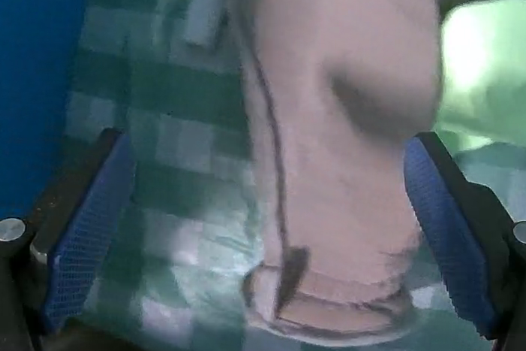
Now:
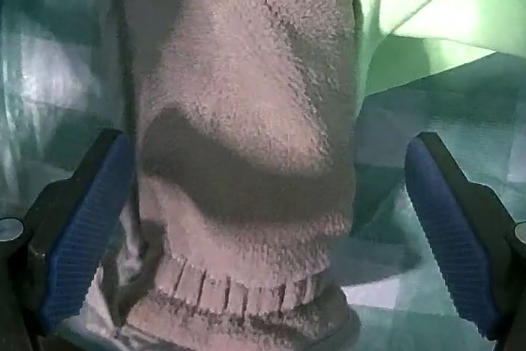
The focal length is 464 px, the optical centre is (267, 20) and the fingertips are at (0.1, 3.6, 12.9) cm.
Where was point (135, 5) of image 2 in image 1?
[289, 111]
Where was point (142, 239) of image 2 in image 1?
[287, 258]
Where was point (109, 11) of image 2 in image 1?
[265, 112]
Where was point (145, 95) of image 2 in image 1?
[294, 171]
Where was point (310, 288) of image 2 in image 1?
[397, 283]
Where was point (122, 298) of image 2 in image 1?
[277, 300]
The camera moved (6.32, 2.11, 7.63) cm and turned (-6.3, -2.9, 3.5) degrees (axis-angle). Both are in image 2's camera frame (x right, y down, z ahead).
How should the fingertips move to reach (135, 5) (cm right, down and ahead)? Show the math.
Match in image 1: (289, 111)
Lens distortion: small
With the camera's turn undone = (289, 111) rotated by (6.3, 2.9, -3.5) degrees = (316, 57)
Disparity in x = 316 - 135 = 181 px
Pixels from centre = 316 - 267 = 49 px
Depth = (focal length * move right - pixels from centre * move ahead) / disparity = (464 * 6.32 - 49 * 7.63) / 181 = (2932.48 - 373.87) / 181 = 2558.61 / 181 = 14.1 cm
Right of the camera = (x - centre x) * depth / focal length = (135 - 267) * 14.1 / 464 = -4.0 cm
Down from the camera = (y - centre y) * depth / focal length = (5 - 20) * 14.1 / 464 = -0.5 cm
From the fingertips = (right, down, depth) - fingertips = (-4.0, -0.5, 14.1) - (0.1, 3.6, 12.9) = (-4.1, -4.1, 1.2) cm
Would closing now pinch that exact spot? no
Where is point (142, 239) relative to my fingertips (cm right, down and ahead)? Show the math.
Match in image 1: (287, 258)
Lens distortion: too large to triangulate
Depth by eye ~ 12.4 cm
Right of the camera ~ -3.7 cm
Down from the camera ~ 6.5 cm
From the fingertips = (right, down, depth) - fingertips = (-3.7, 6.5, 12.4) - (0.1, 3.6, 12.9) = (-3.8, 2.9, -0.5) cm
Would closing now pinch that exact spot? no
